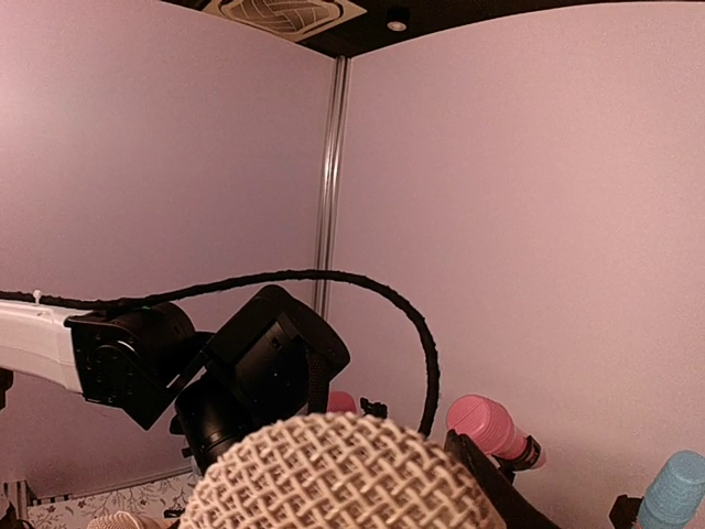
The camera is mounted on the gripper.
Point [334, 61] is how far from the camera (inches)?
33.0 in

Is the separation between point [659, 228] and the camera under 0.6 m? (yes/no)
yes

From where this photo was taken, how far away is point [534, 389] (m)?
0.545 m

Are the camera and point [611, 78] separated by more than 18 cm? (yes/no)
yes

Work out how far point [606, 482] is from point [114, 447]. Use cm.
91.2 cm

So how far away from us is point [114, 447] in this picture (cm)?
59.5 cm

